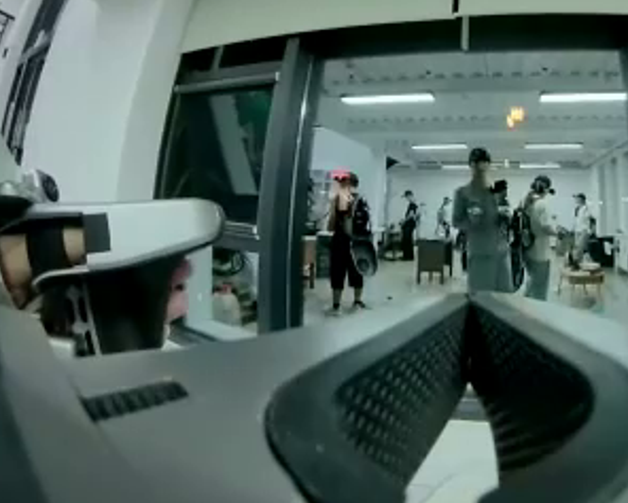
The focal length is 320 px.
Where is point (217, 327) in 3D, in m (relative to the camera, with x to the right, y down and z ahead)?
(-0.592, 0.466, 2.180)

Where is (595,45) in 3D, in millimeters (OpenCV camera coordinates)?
(1083, -804, 757)

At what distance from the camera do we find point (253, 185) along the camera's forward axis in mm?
1618

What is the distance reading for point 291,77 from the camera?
1.390m

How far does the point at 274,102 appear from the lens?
140.2cm

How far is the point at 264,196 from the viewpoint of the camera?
1460 mm

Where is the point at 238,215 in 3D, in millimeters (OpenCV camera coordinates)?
(-368, -163, 1692)

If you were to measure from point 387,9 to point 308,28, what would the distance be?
38.1 cm

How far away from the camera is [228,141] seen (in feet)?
5.537

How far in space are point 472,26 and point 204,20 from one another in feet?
4.821

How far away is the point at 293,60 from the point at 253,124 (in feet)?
1.199

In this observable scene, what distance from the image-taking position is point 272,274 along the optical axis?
1.491 m

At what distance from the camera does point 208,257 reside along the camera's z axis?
227.7cm

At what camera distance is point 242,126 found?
5.300 feet

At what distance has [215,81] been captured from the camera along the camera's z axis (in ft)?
5.342
